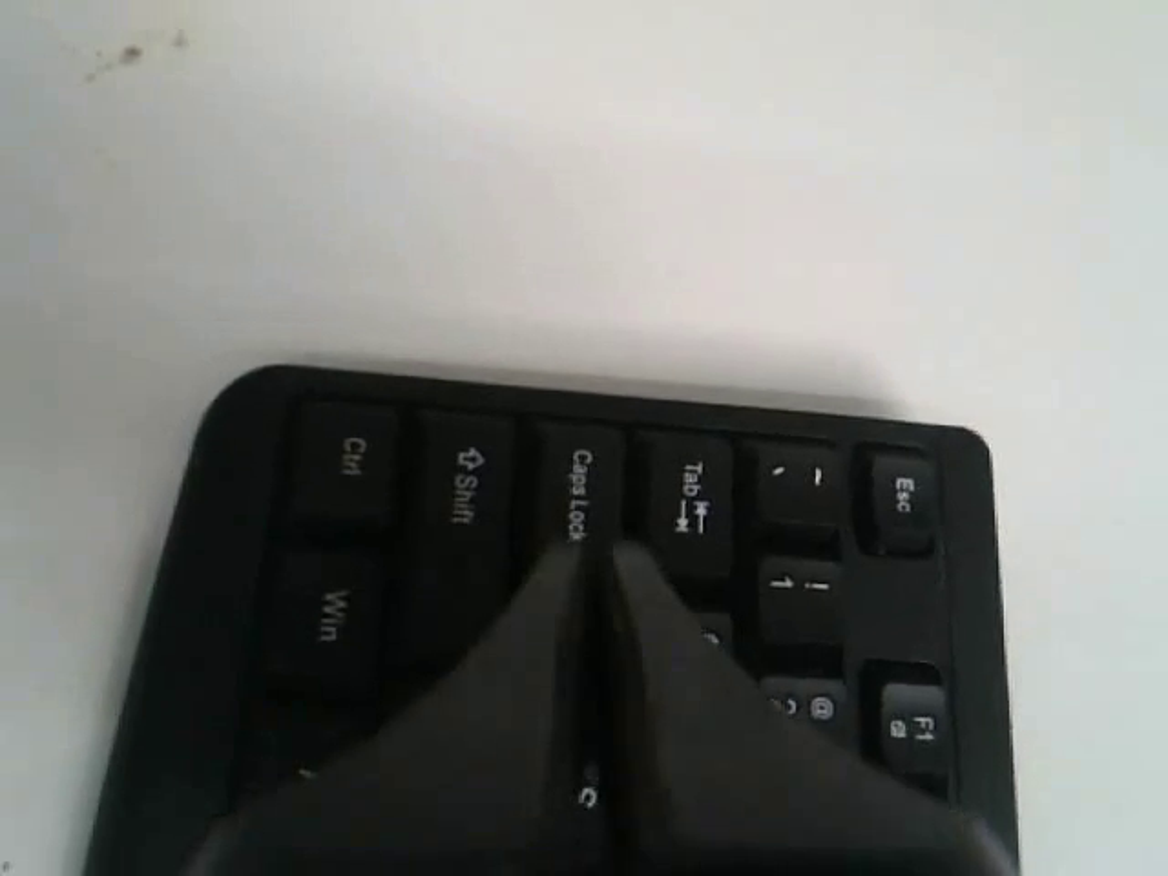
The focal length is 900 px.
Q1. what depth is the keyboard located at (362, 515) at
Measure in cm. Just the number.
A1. 14.2

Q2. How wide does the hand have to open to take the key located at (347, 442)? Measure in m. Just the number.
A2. 0.016

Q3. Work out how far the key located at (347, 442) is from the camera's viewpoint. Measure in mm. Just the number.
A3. 146

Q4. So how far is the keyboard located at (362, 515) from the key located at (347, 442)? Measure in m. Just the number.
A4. 0.012

